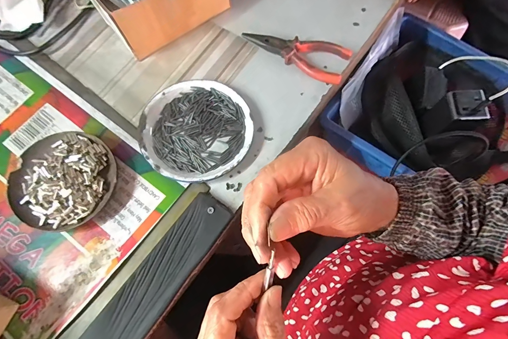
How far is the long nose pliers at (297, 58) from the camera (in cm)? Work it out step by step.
Edge pixels: (246, 39), (340, 75)
Actual span across the line of sight: about 13.7 cm
Span in the image = sqrt((340 - 246)^2 + (75 - 39)^2) = 101 px
Focal length: about 270 px
Depth = focal length * actual span / span in the image = 270 * 13.7 / 101 = 36.6 cm
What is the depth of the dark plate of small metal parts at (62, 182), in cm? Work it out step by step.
Edge pixels: (7, 181), (116, 181)
Actual span across the line of sight: about 12.4 cm
Span in the image = 116 - 7 = 109 px
Depth = focal length * actual span / span in the image = 270 * 12.4 / 109 = 30.7 cm
